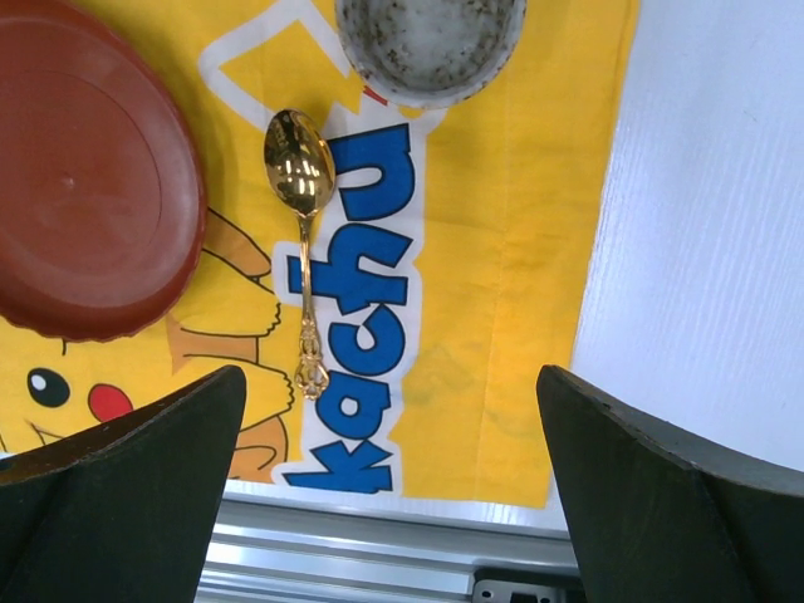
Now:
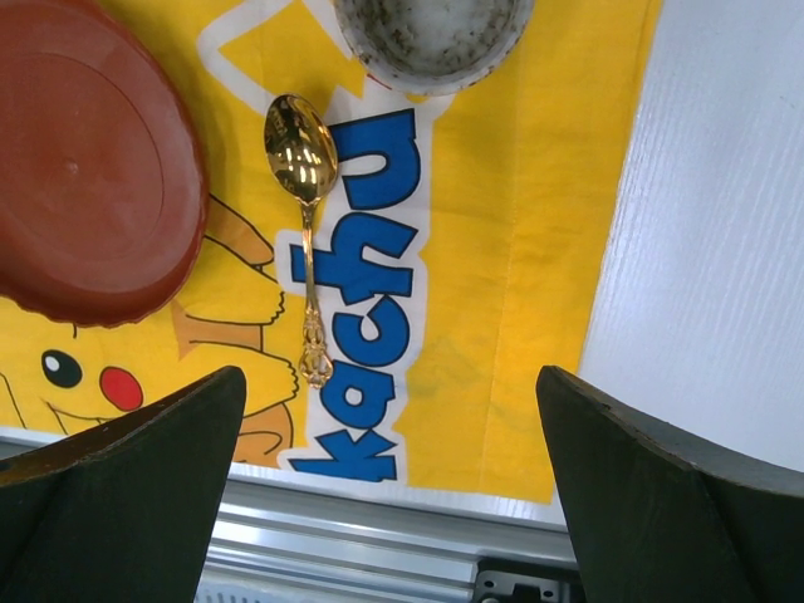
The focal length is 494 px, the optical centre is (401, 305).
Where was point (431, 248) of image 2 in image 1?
[425, 256]
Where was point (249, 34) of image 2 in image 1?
[249, 53]
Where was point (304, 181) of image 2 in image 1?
[303, 193]
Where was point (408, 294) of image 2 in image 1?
[404, 302]
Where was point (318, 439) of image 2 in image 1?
[313, 451]
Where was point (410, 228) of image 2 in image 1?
[405, 237]
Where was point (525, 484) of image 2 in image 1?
[520, 489]
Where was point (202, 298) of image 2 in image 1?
[198, 311]
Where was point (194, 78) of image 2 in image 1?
[194, 95]
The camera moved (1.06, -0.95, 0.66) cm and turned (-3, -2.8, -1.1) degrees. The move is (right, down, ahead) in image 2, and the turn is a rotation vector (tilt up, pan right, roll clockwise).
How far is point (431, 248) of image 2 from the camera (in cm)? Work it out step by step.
In image 1: (425, 256)
Lens distortion: small
With the camera's turn undone = (425, 256) rotated by (3, 2.8, 1.1) degrees = (451, 230)
Disparity in x = 451 - 431 = 20 px
Pixels from centre = 451 - 401 = 50 px
Depth = (focal length · move right - pixels from centre · move ahead) / disparity = (494 · 1.06 - 50 · 0.66) / 20 = (523.64 - 33) / 20 = 490.64 / 20 = 24.5 cm
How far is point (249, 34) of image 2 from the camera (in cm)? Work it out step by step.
In image 1: (249, 53)
Lens distortion: small
With the camera's turn undone = (249, 53) rotated by (3, 2.8, 1.1) degrees = (276, 21)
Disparity in x = 276 - 249 = 27 px
Pixels from centre = 276 - 401 = -125 px
Depth = (focal length · move right - pixels from centre · move ahead) / disparity = (494 · 1.06 - (-125) · 0.66) / 27 = (523.64 - (-82.5)) / 27 = 606.14 / 27 = 22.4 cm
